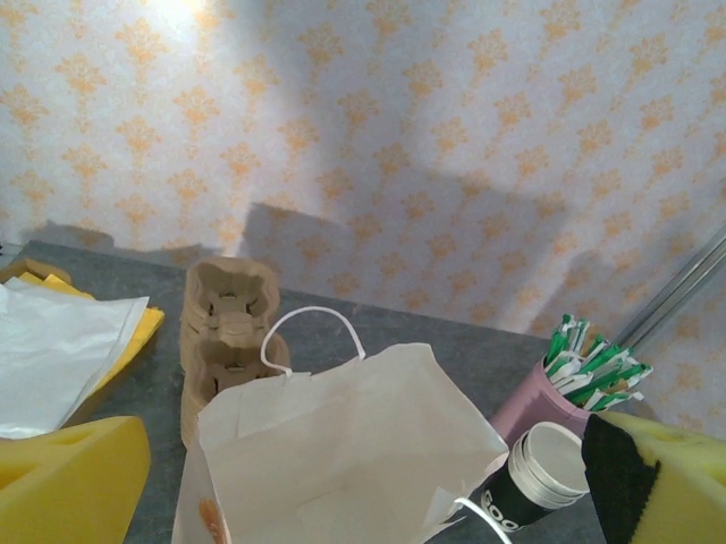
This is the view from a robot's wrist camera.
Operator: what depth is the brown pulp tray at pixel (230,329) at
Robot: About 49.4 centimetres
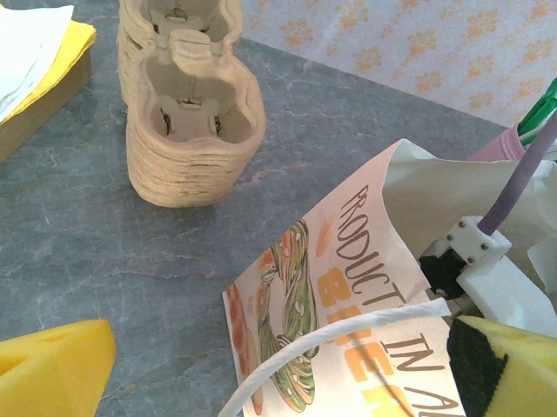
Operator: what depth is the surface at (521,357) at
Robot: About 6.7 centimetres
